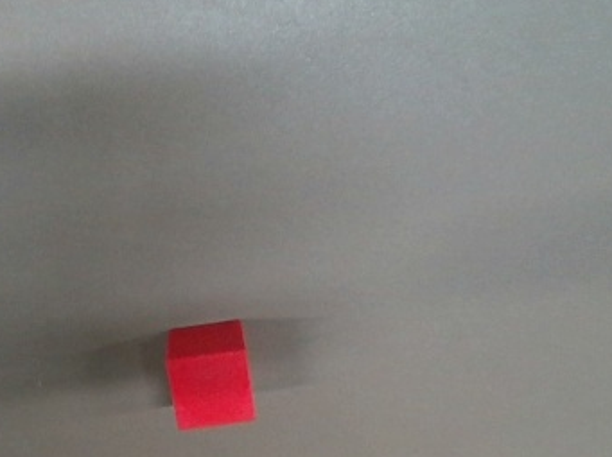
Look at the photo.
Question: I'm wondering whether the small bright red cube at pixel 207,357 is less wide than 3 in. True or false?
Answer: True.

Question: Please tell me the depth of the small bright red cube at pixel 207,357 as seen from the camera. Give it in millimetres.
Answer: Maybe 298 mm.

